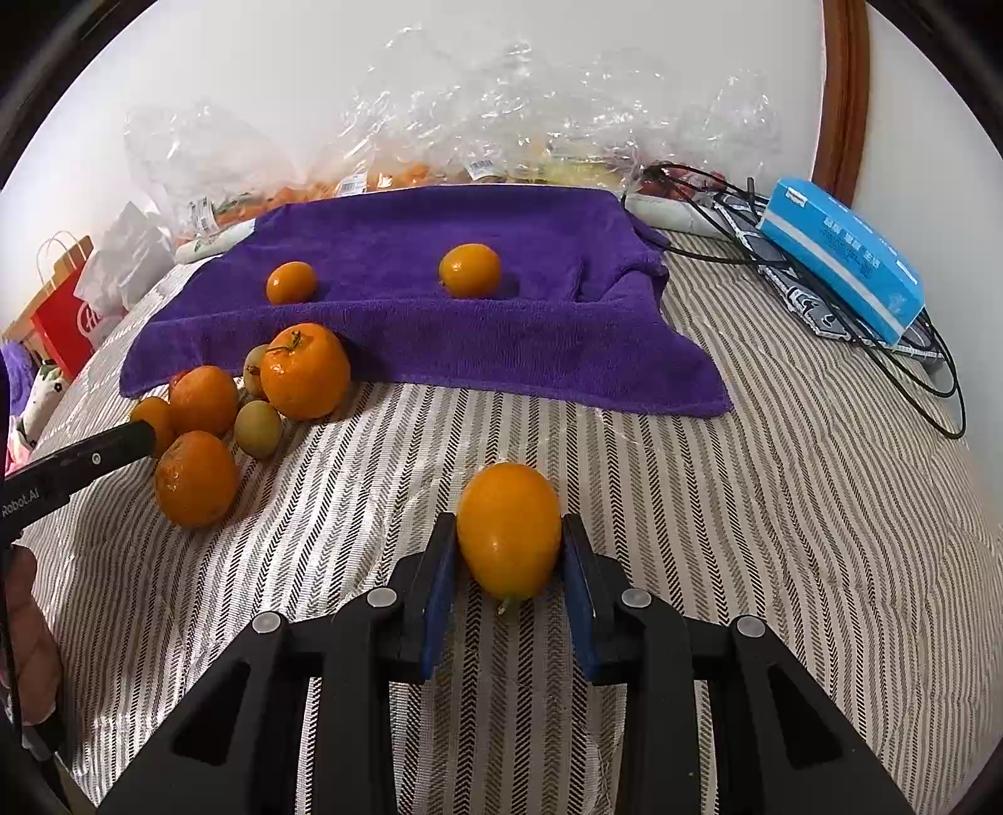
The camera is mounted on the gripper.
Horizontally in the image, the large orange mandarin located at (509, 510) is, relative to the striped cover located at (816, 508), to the left.
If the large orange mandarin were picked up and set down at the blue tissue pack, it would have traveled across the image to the right.
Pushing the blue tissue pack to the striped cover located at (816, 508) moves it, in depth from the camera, closer
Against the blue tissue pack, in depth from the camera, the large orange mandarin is closer.
